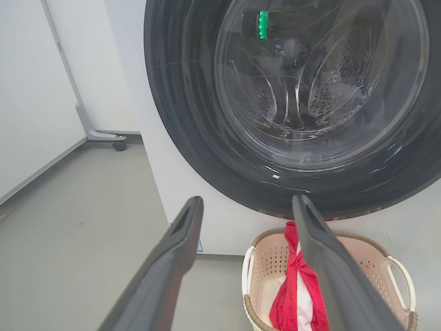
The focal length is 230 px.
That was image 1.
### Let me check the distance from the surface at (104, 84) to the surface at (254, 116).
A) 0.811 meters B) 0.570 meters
A

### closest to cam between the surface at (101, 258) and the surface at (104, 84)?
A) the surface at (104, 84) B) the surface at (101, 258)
B

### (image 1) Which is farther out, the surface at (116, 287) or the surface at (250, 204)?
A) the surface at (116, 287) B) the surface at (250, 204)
A

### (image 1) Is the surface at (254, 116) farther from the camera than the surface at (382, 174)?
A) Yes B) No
A

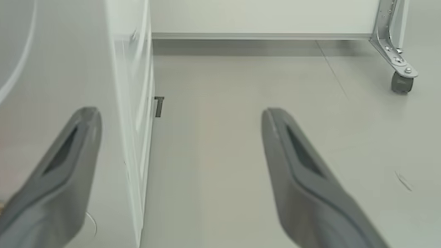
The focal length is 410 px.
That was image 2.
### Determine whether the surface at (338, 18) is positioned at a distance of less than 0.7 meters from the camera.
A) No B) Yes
A

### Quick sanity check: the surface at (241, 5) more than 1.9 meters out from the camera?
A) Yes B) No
B

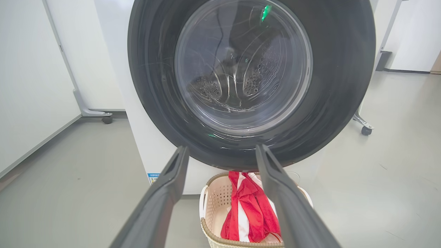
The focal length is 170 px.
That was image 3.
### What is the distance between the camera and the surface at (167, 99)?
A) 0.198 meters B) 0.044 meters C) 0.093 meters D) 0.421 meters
D

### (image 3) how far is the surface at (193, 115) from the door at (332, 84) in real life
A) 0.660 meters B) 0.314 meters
B

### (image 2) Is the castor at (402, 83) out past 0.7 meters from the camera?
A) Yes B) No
A

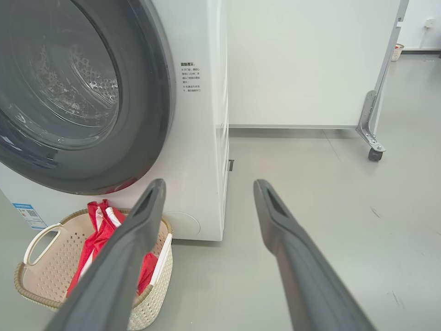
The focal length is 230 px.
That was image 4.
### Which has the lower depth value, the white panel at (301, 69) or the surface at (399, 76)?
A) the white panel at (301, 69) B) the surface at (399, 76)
A

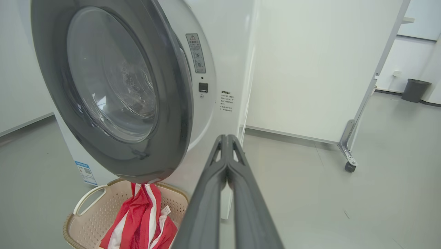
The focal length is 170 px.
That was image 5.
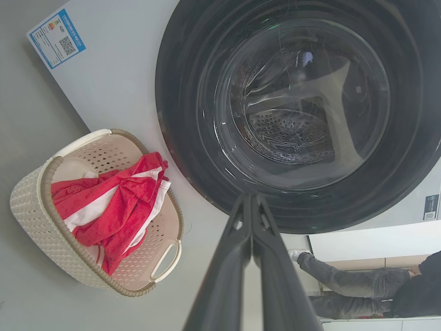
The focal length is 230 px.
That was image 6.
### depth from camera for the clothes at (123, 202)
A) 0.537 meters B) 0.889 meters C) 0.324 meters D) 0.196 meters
C

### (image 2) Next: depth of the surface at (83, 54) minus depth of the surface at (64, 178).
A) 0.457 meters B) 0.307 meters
B

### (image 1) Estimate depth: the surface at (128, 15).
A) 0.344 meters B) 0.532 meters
A

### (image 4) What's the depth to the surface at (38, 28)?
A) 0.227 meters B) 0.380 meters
B

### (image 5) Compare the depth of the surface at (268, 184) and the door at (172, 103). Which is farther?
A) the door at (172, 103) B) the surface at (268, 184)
B

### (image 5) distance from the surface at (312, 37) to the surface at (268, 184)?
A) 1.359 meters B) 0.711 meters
B

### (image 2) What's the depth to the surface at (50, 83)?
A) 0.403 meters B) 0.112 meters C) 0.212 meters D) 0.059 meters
A

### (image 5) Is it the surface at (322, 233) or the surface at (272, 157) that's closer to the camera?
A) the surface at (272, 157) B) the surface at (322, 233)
B

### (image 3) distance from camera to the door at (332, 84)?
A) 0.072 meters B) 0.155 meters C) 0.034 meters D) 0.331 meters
D

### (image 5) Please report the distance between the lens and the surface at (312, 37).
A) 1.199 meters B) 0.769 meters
B

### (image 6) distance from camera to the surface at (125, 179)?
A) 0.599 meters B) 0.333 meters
B

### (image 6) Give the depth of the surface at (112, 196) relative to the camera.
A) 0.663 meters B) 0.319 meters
B

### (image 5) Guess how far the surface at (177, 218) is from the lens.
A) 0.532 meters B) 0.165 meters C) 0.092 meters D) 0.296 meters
A

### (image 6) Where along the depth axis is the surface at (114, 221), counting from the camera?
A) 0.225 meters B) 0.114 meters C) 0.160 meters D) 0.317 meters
D

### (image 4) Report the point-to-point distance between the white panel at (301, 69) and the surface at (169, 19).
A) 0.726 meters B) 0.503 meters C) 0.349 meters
A

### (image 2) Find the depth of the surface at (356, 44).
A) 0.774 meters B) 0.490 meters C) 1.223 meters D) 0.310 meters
C

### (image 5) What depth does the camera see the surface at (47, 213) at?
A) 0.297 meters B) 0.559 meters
B

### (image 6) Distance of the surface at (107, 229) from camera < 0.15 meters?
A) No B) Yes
A

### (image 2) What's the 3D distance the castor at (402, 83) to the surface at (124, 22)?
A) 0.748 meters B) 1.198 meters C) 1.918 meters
A

